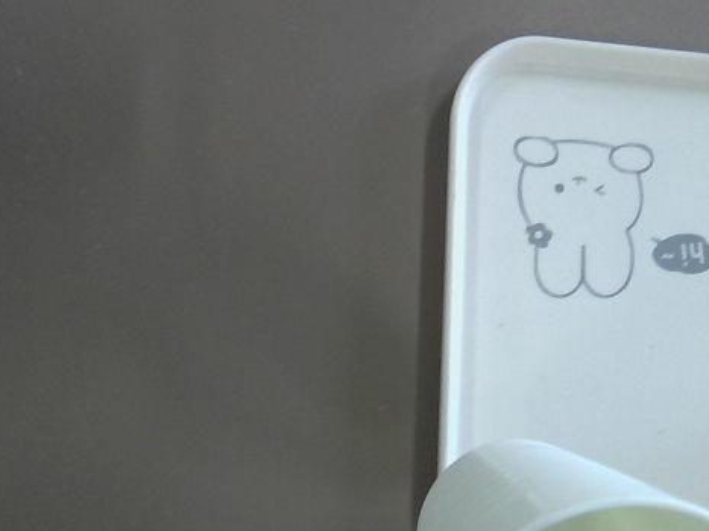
- Estimate depth: the point at (226, 261).
- 25.9 cm
- If I drew a straight line from the point at (226, 261) to the point at (349, 134), how long would it be?
- 6.7 cm
- What is the distance between the camera and the point at (526, 342)?
- 27.3 cm
- Say the depth of the point at (425, 160).
- 27.4 cm
